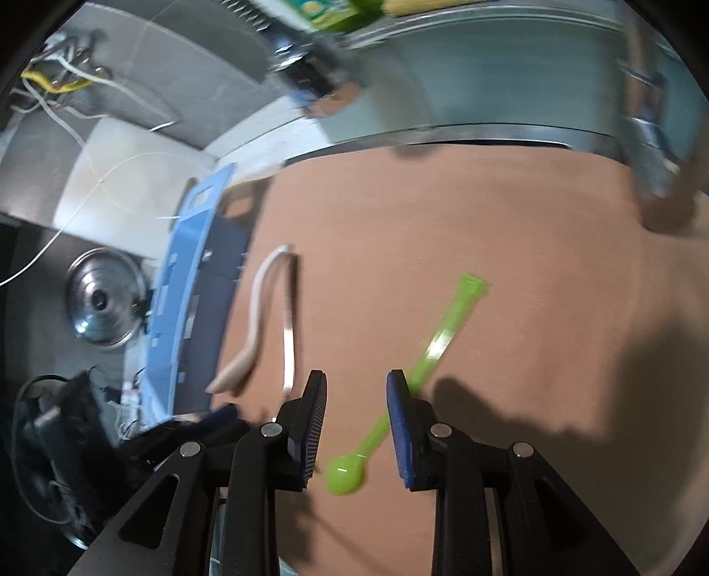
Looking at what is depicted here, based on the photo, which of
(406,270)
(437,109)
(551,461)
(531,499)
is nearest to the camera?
(531,499)

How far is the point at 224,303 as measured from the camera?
30.6cm

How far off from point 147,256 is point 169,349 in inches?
10.13

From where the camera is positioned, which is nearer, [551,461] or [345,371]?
[551,461]

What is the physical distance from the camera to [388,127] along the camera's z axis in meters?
0.239

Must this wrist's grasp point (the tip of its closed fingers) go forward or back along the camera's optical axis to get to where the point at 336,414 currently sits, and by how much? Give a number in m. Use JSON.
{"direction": "forward", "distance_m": 0.054}

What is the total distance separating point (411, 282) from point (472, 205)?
64mm

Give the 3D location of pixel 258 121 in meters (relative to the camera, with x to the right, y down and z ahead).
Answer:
(-0.177, -0.338, 0.388)

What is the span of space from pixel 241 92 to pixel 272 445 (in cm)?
49.7

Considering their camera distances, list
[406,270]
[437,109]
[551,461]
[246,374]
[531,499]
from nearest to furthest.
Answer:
1. [531,499]
2. [551,461]
3. [406,270]
4. [437,109]
5. [246,374]

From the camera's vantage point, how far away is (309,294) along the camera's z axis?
0.221m

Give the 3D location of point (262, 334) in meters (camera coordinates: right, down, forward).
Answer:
(-0.089, 0.026, 0.250)

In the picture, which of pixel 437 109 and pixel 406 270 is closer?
pixel 406 270

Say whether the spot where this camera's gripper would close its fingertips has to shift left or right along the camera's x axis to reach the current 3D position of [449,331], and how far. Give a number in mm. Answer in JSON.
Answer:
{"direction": "right", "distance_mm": 52}

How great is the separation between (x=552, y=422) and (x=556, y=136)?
0.708 ft

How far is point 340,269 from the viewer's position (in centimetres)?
20.6

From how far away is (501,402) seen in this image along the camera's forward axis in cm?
12.4

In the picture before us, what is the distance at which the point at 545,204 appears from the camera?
125mm

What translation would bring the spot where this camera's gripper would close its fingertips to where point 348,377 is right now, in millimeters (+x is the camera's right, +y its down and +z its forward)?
(-6, 11, 54)

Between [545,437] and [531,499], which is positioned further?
[545,437]

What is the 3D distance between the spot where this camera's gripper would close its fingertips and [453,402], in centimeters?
5.7

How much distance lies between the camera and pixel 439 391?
0.146 meters

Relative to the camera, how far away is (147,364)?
0.356 m

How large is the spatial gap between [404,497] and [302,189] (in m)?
0.287

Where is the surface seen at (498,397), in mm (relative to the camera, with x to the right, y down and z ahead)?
(76, 48, 126)

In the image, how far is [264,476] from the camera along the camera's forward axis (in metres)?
0.057

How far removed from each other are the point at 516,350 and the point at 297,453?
0.118 metres
